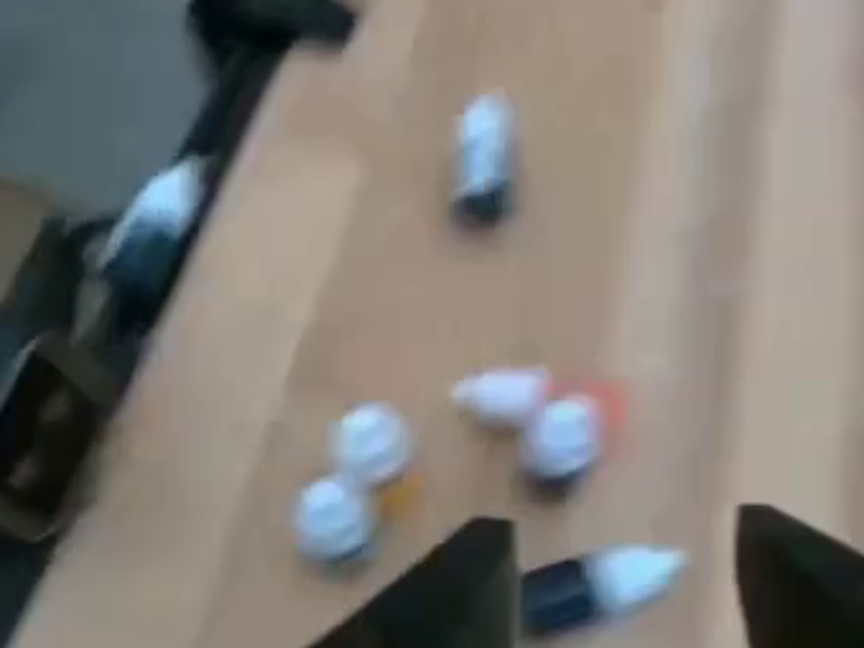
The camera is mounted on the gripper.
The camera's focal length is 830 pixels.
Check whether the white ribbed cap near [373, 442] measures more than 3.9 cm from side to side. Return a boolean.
false

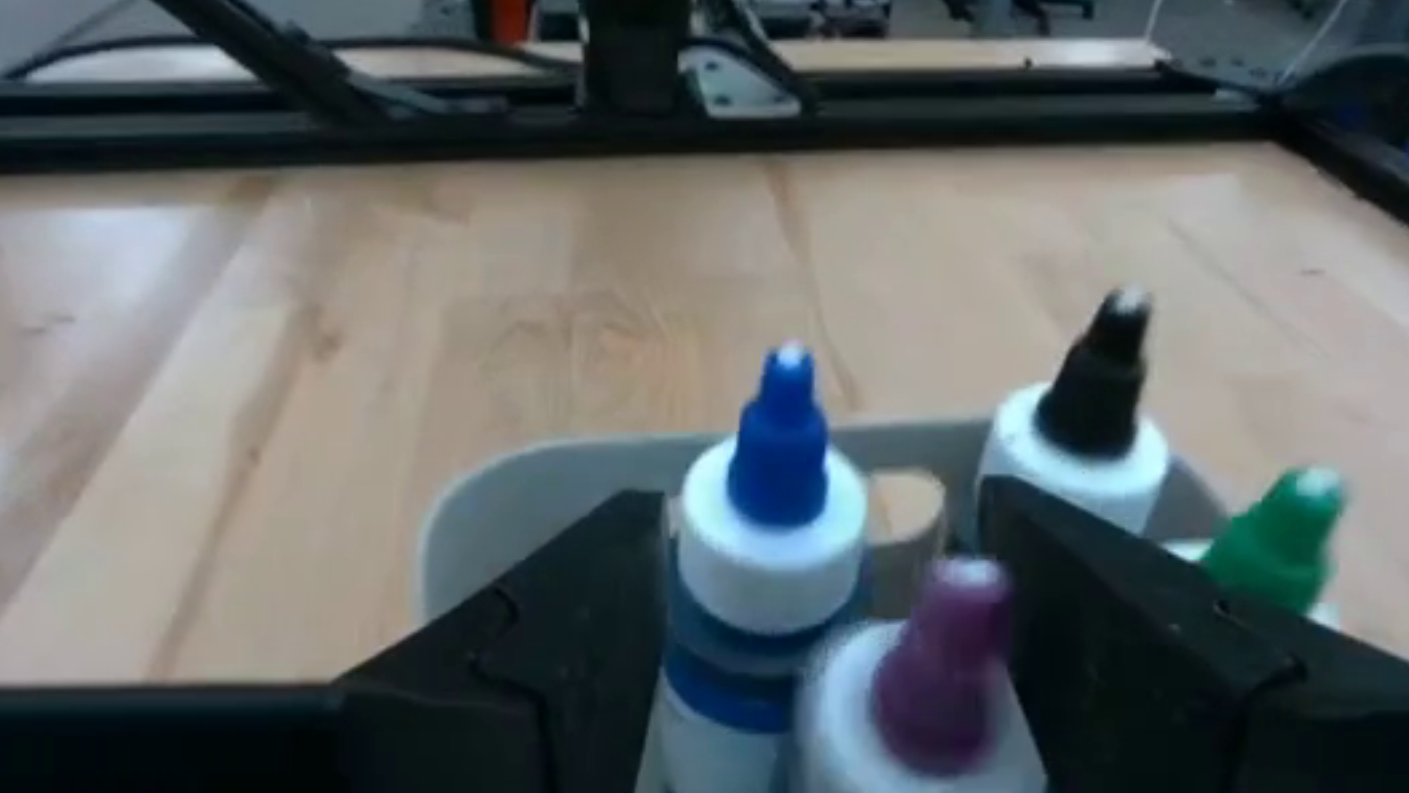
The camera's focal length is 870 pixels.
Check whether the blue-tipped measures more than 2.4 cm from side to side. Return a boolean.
false

